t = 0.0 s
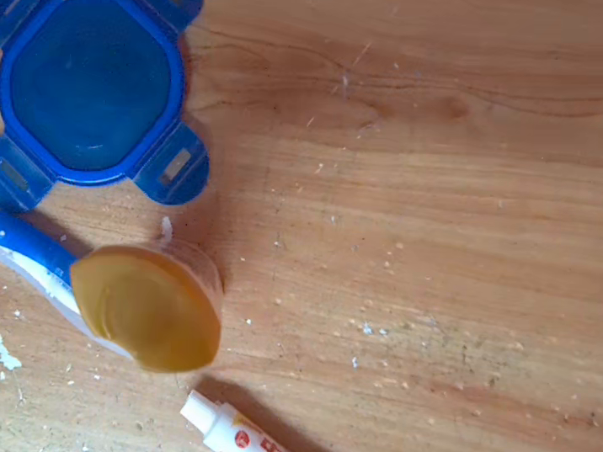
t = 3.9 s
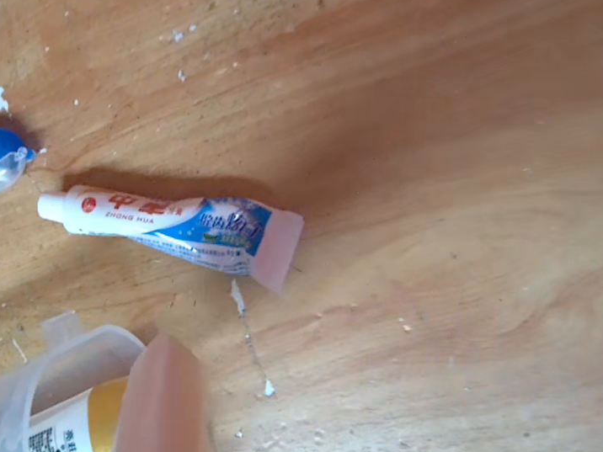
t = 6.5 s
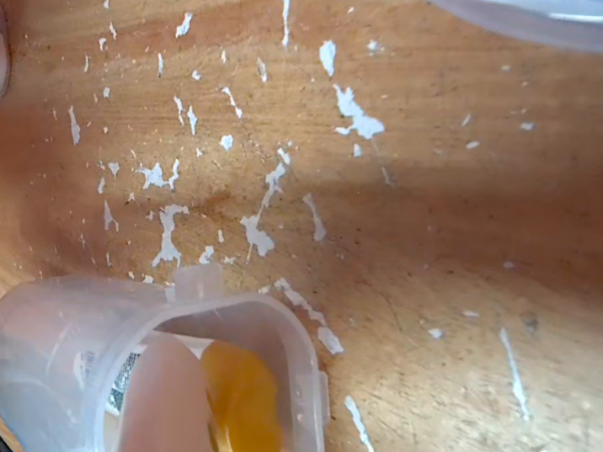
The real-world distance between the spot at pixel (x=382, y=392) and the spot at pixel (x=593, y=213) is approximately 7.2 centimetres.
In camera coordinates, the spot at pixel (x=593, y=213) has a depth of 14.1 centimetres.
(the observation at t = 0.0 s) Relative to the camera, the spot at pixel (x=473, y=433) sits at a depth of 26.3 centimetres.
